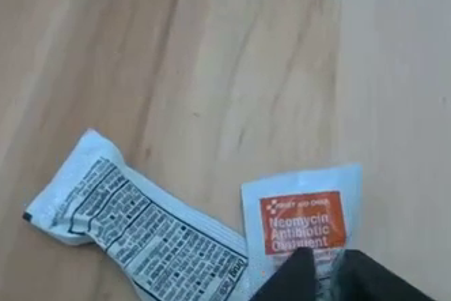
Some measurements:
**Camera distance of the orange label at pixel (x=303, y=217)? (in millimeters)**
About 112 mm.

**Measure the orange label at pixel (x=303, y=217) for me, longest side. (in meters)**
About 0.020 m.

